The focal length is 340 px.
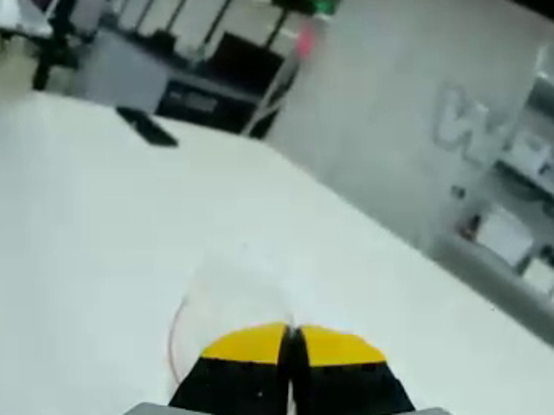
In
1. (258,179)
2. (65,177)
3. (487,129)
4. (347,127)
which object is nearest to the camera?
(65,177)

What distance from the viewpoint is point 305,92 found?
2.797 meters

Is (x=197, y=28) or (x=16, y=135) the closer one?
(x=16, y=135)

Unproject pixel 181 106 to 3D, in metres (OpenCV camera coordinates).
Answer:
(-0.666, -0.683, 2.220)

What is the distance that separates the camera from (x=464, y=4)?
6.930 ft

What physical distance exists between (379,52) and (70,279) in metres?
2.778

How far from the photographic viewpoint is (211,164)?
72.2cm

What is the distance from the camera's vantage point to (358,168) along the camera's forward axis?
2646 mm

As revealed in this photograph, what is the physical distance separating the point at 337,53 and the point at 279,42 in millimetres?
1120

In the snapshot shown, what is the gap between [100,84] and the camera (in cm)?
226.8

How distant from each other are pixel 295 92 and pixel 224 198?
8.083 ft

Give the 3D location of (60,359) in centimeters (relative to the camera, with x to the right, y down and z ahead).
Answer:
(-15.2, 11.3, 18.9)

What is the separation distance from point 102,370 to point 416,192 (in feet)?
8.347

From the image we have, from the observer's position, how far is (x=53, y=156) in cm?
40.1

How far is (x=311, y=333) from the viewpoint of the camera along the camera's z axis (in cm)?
10.2

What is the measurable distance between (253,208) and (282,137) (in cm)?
237.5

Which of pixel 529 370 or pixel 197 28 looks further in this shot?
pixel 197 28

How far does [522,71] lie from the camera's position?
195.9 centimetres

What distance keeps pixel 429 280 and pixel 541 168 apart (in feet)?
5.284

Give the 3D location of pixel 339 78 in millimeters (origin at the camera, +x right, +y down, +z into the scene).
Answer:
(516, -1067, 2654)

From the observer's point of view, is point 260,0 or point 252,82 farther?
point 260,0

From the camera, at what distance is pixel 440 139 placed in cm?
234.1

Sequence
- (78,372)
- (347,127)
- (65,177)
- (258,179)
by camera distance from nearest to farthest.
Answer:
1. (78,372)
2. (65,177)
3. (258,179)
4. (347,127)
